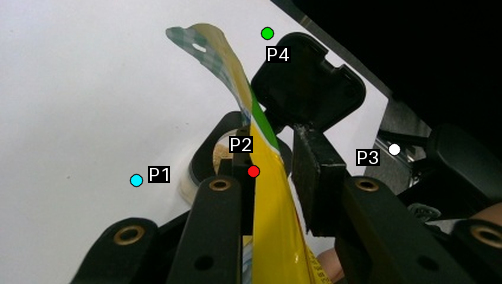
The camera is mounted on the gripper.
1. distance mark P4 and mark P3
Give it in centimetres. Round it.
126
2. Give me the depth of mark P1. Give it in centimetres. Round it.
25
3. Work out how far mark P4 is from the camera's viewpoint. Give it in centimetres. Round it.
38
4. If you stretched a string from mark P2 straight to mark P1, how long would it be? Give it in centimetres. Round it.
19
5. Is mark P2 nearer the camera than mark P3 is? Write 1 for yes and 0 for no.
1
